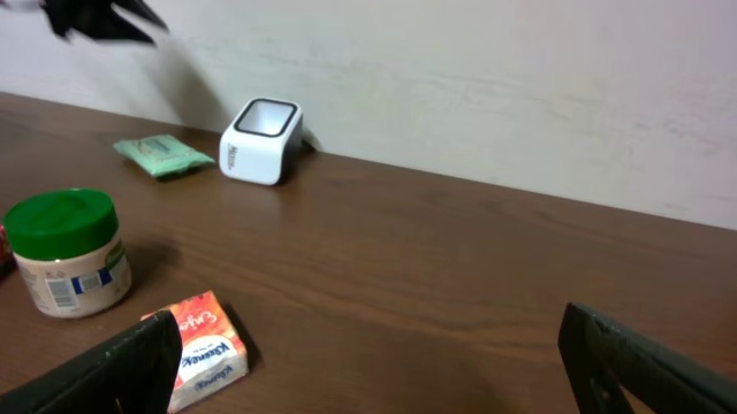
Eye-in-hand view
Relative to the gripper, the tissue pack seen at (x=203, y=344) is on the left.
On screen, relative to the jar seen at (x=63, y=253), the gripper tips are lower.
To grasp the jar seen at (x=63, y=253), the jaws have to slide left.
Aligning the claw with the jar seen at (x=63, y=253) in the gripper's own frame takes 208 mm to the left and 65 mm down.
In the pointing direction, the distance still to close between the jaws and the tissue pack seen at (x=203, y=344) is 112 mm.
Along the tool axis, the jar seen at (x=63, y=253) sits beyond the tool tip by 144 mm.
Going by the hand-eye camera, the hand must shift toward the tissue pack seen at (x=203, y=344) down.
